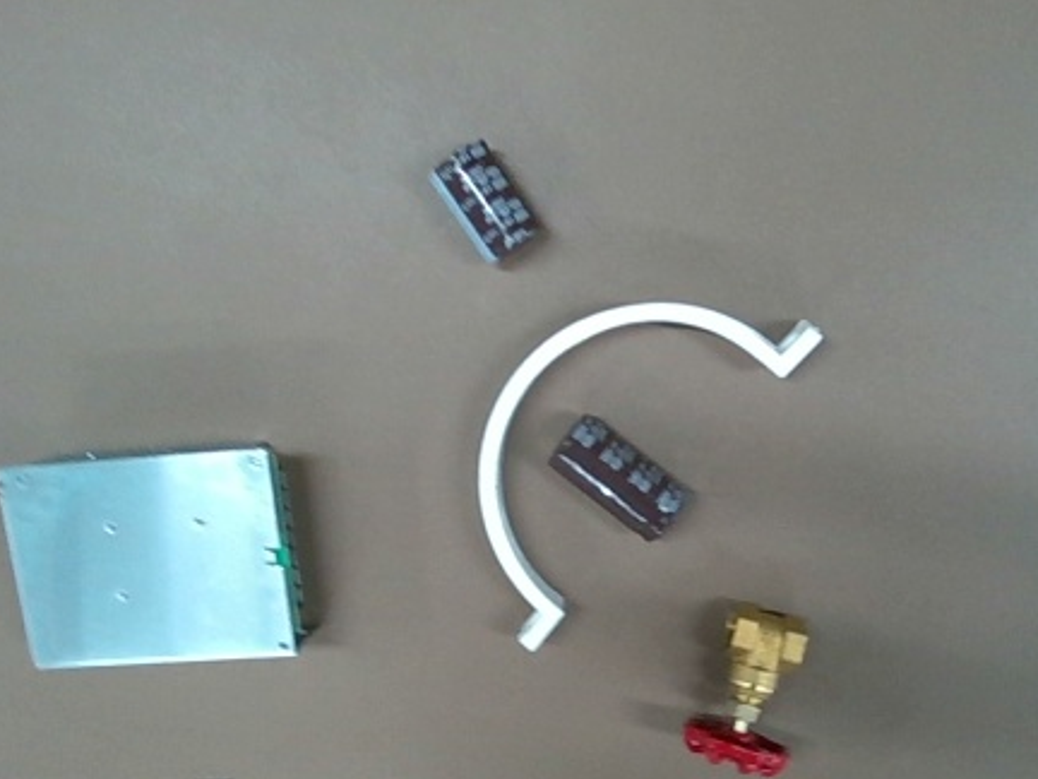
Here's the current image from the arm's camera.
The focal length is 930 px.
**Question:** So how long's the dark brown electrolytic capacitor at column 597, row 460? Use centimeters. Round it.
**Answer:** That's around 6 cm.

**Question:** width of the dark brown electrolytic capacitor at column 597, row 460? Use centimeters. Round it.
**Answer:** Approximately 3 cm.

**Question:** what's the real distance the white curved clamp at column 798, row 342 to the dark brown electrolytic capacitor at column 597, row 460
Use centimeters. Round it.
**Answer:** Looks like 10 cm.

